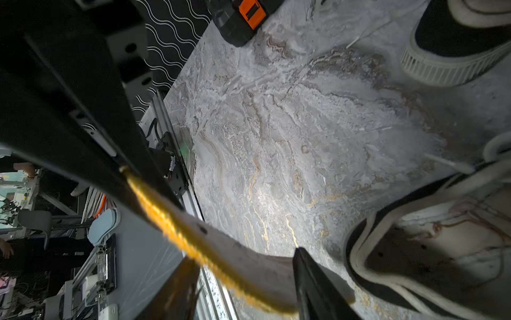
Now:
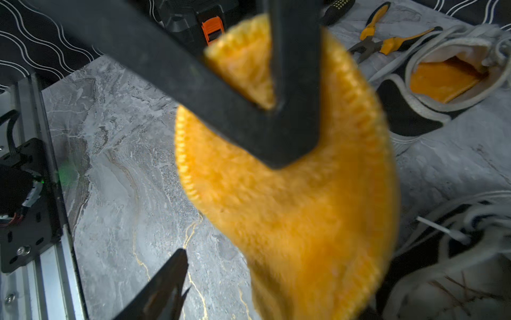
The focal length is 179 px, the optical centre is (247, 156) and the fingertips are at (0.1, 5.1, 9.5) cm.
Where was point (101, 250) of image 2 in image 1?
[207, 193]
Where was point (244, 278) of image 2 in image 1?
[289, 211]
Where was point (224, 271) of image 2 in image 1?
[276, 206]
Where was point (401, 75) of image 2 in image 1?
out of view
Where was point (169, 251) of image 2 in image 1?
[241, 193]
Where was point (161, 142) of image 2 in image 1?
[228, 119]
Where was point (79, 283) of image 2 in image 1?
[200, 210]
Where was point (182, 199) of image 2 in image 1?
[245, 159]
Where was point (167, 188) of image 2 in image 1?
[235, 152]
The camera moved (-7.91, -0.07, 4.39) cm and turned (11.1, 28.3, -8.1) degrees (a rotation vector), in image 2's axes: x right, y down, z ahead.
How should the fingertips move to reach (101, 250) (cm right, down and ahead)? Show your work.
Match in image 1: (207, 193)
Lens distortion: small
With the camera's turn undone = (207, 193) rotated by (-11.1, -28.3, 8.1) degrees = (73, 234)
Shift in x = 73 - 101 = -28 px
Pixels from centre = 73 - 247 = -174 px
Depth = (focal length * move right - pixels from centre * move ahead) / shift = (179 * (-7.91) - (-174) * 4.39) / (-28) = (-1415.89 - (-763.86)) / (-28) = -652.03 / (-28) = 23.3 cm
Right of the camera ~ -19.0 cm
Down from the camera ~ 11.4 cm
From the fingertips = (right, down, depth) - fingertips = (-19.0, 11.4, 23.3) - (0.1, 5.1, 9.5) = (-19.1, 6.3, 13.8) cm
If I closed now, would that point be between the fingertips? no
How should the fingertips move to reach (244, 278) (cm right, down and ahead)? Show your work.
Match in image 1: (289, 211)
Lens distortion: small
With the camera's turn undone = (289, 211) rotated by (-11.1, -28.3, 8.1) degrees = (186, 253)
Shift in x = 186 - 244 = -58 px
Pixels from centre = 186 - 247 = -61 px
Depth = (focal length * move right - pixels from centre * move ahead) / shift = (179 * (-7.91) - (-61) * 4.39) / (-58) = (-1415.89 - (-267.79)) / (-58) = -1148.1 / (-58) = 19.8 cm
Right of the camera ~ -0.4 cm
Down from the camera ~ 12.5 cm
From the fingertips = (right, down, depth) - fingertips = (-0.4, 12.5, 19.8) - (0.1, 5.1, 9.5) = (-0.5, 7.4, 10.3) cm
If I closed now, would that point be between the fingertips? no
